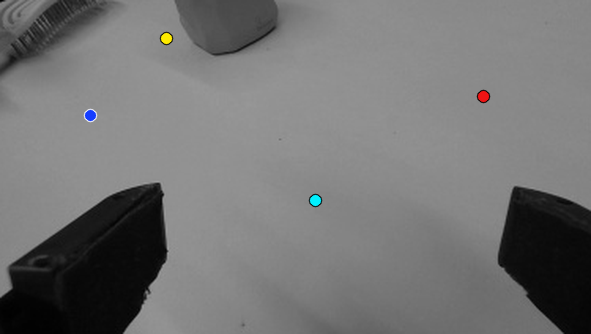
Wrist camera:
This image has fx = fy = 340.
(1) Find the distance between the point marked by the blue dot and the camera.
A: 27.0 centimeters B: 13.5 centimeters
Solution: A
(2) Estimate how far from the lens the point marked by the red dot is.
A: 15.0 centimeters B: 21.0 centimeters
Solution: B
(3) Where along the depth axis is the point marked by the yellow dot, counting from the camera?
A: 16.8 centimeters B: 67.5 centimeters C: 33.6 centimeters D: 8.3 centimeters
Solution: C
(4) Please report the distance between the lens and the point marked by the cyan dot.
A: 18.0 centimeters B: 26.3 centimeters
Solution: A
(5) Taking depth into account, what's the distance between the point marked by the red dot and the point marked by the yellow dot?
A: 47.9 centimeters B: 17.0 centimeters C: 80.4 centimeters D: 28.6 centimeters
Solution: D
